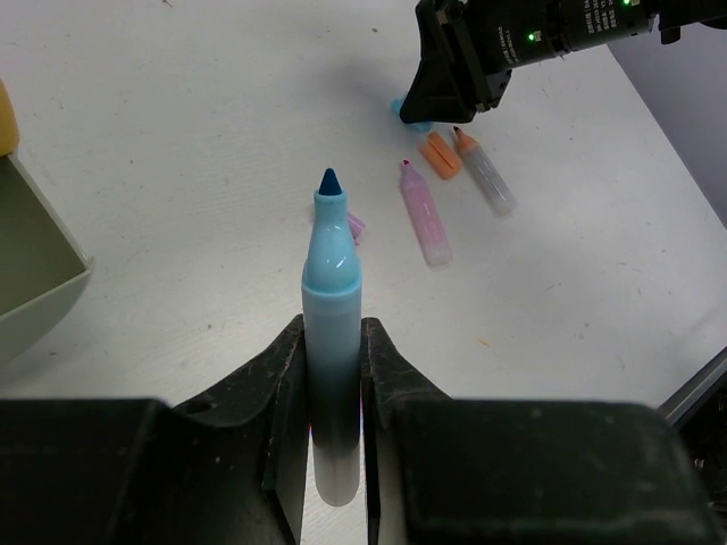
Input: Let's figure out how wide the light-blue marker at (332, 271) is. Give it in inches.
Output: 0.5 in
Input: The orange cap at (437, 152) — depth, in inches?
Output: 16.8 in
Input: How far away does the light-blue marker at (332, 271) sit from the point where this was shot, in inches?
Output: 3.9 in
